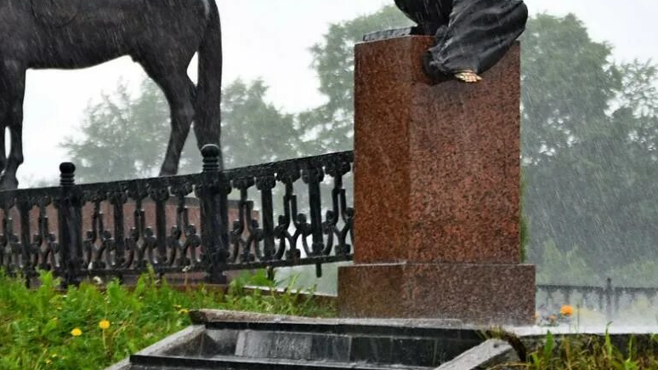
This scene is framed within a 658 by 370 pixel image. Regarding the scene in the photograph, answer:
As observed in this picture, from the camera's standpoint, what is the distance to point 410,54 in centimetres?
941

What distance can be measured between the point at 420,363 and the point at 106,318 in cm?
285

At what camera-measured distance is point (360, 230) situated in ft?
31.9

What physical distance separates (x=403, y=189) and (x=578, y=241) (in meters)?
48.5

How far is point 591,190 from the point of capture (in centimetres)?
5713

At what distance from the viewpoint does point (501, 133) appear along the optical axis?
9.61 metres

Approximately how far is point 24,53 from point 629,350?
1229 centimetres

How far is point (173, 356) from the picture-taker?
8.59m

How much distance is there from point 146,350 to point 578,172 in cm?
4897

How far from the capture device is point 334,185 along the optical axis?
37.1 feet

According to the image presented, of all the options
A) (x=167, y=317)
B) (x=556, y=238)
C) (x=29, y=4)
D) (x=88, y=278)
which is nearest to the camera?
(x=167, y=317)

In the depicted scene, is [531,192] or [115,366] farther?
[531,192]

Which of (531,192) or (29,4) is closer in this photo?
(29,4)

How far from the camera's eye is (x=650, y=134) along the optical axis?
58668 millimetres

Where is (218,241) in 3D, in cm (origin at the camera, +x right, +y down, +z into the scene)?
(-79, 41, 1232)

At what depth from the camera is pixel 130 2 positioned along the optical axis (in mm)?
18488

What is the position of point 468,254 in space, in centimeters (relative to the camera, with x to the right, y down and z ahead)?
(79, 39, 950)

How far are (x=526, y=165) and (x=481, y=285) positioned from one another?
160 feet

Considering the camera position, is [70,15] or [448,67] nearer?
[448,67]

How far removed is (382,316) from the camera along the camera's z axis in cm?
933

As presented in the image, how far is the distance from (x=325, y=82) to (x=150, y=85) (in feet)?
50.0

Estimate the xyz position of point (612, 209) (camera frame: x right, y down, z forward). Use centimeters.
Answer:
(965, 85, 5728)

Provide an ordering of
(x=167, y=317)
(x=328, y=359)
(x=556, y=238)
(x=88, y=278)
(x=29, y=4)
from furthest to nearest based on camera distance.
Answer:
(x=556, y=238) > (x=29, y=4) > (x=88, y=278) > (x=167, y=317) > (x=328, y=359)
